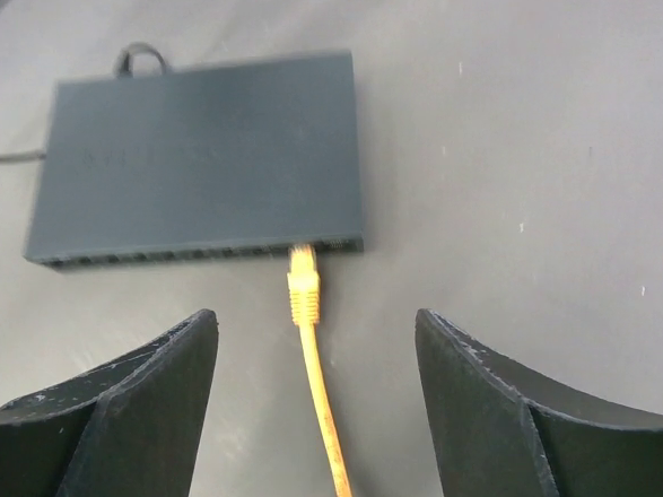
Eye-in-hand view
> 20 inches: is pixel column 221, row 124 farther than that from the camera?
nope
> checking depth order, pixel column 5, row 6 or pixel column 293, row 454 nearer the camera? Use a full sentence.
Checking pixel column 5, row 6 against pixel column 293, row 454, the one with less depth is pixel column 293, row 454.
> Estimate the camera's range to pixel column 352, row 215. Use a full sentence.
Relative to the camera, pixel column 352, row 215 sits at a depth of 7.6 inches.
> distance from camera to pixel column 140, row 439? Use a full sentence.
From the viewpoint of this photo, pixel column 140, row 439 is 3.3 inches away.
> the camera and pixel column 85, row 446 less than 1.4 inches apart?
nope
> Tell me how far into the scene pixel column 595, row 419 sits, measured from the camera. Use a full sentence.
Pixel column 595, row 419 has a depth from the camera of 2.5 inches.
